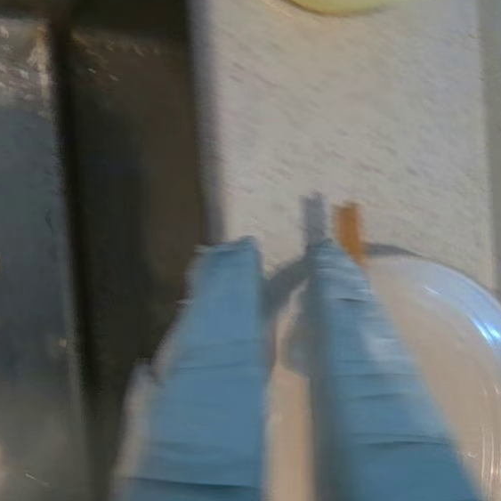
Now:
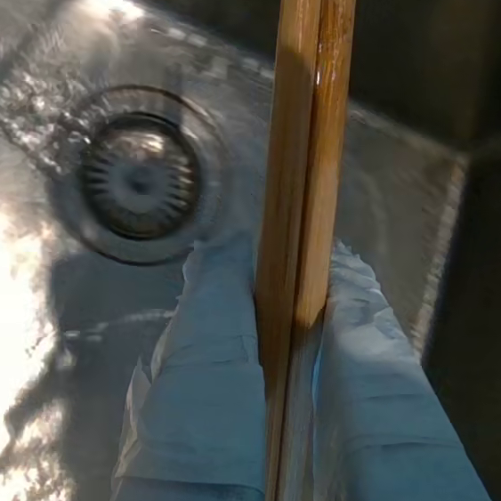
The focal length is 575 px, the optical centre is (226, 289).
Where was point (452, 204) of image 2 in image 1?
[50, 81]
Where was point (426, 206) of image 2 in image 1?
[20, 92]
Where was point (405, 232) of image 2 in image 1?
[5, 129]
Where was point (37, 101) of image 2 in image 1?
out of view
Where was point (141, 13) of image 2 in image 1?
out of view
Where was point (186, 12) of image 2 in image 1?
out of view
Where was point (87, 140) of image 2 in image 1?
out of view
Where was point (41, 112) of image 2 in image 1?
out of view
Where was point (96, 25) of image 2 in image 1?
out of view
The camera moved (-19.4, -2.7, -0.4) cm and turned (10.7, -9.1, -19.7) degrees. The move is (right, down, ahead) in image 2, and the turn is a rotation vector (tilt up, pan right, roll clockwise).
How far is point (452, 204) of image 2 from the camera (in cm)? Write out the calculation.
In image 1: (50, 81)
Lens distortion: small
Without the rotation = (50, 81) rotated by (-10.7, 9.1, 19.7) degrees = (207, 170)
Parallax in x = 207 - 452 = -245 px
Pixels from centre = 207 - 226 = -19 px
Depth = (focal length * move right - pixels from centre * move ahead) / parallax = (575 * (-19.4) - (-19) * (-0.4)) / (-245) = (-11155 - 7.6) / (-245) = -11162.6 / (-245) = 45.6 cm
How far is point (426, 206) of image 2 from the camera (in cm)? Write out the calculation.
In image 1: (20, 92)
Lens distortion: small
Without the rotation = (20, 92) rotated by (-10.7, 9.1, 19.7) degrees = (178, 171)
Parallax in x = 178 - 426 = -248 px
Pixels from centre = 178 - 226 = -48 px
Depth = (focal length * move right - pixels from centre * move ahead) / parallax = (575 * (-19.4) - (-48) * (-0.4)) / (-248) = (-11155 - 19.2) / (-248) = -11174.2 / (-248) = 45.1 cm
